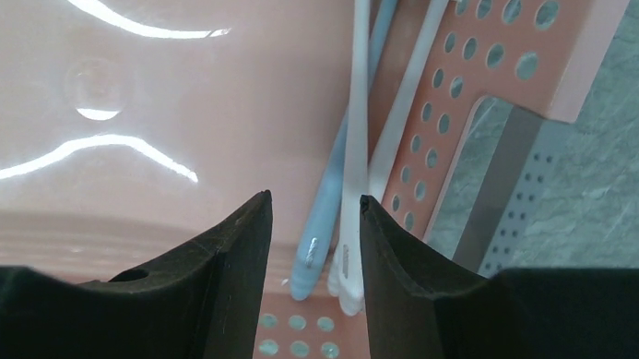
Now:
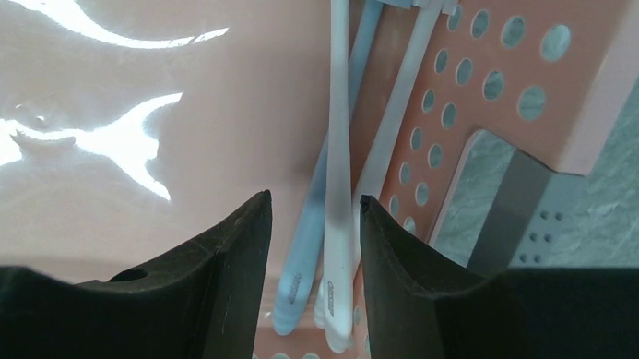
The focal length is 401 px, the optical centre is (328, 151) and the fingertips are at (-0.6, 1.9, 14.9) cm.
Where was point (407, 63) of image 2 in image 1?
[420, 44]
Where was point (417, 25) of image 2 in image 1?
[429, 10]
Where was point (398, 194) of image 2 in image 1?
[410, 163]
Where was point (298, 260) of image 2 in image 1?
[316, 226]
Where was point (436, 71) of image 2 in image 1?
[445, 51]
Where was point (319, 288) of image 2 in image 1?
[334, 256]
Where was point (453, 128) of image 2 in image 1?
[459, 98]
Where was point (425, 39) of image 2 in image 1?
[437, 22]
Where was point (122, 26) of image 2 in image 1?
[163, 18]
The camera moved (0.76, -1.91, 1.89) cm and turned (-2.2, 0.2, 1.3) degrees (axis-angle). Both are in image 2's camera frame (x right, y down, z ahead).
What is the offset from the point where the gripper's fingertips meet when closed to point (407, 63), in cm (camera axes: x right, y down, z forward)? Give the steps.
Same point in image 1: (420, 44)
Lens distortion: small
With the camera's turn undone = (420, 44) rotated by (2.2, -0.2, -1.3) degrees = (417, 25)
Disparity in y = 25 - 63 = -38 px
Pixels from centre = 25 - 151 = -126 px
Depth = (focal length * move down - pixels from centre * move ahead) / disparity = (401 * (-1.91) - (-126) * 1.89) / (-38) = (-765.91 - (-238.14)) / (-38) = -527.77 / (-38) = 13.9 cm
Right of the camera = (x - centre x) * depth / focal length = (407 - 328) * 13.9 / 401 = 2.7 cm
Down from the camera = (y - centre y) * depth / focal length = (63 - 151) * 13.9 / 401 = -3.1 cm
Offset = (right, down, depth) - fingertips = (2.7, -3.1, 13.9) - (-0.6, 1.9, 14.9) = (3.3, -5.0, -1.0) cm
Is that point where the fingertips would close? no
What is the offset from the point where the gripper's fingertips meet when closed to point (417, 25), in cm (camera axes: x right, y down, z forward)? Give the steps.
Same point in image 1: (429, 10)
Lens distortion: small
With the camera's turn undone = (429, 10) rotated by (2.2, -0.2, -1.3) degrees = (426, -10)
Disparity in y = -10 - 25 = -35 px
Pixels from centre = -10 - 151 = -161 px
Depth = (focal length * move down - pixels from centre * move ahead) / disparity = (401 * (-1.91) - (-161) * 1.89) / (-35) = (-765.91 - (-304.29)) / (-35) = -461.62 / (-35) = 13.2 cm
Right of the camera = (x - centre x) * depth / focal length = (417 - 328) * 13.2 / 401 = 2.9 cm
Down from the camera = (y - centre y) * depth / focal length = (25 - 151) * 13.2 / 401 = -4.1 cm
Offset = (right, down, depth) - fingertips = (2.9, -4.1, 13.2) - (-0.6, 1.9, 14.9) = (3.5, -6.0, -1.7) cm
Is that point where the fingertips would close? no
